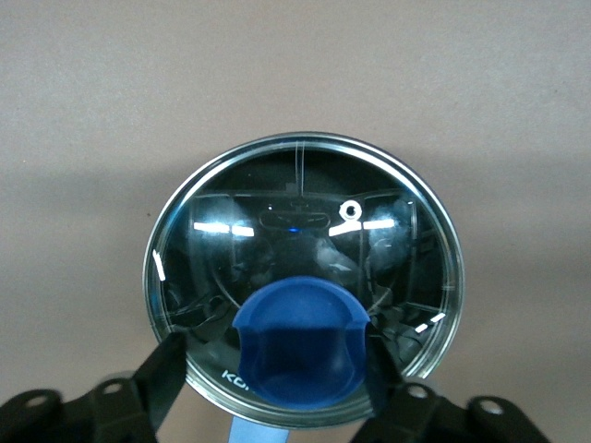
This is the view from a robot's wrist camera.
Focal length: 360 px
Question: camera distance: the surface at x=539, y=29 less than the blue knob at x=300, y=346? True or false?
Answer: False.

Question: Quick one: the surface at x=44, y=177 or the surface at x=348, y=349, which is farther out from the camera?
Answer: The surface at x=44, y=177.

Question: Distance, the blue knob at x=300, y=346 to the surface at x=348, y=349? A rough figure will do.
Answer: 2 cm.

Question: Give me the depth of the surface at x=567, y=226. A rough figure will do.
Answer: 27 cm.

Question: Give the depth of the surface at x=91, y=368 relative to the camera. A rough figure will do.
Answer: 30 cm.

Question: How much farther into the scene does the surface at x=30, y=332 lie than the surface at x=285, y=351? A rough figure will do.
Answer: 15 cm.

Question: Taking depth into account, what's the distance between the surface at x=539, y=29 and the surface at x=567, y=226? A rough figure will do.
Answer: 14 cm.

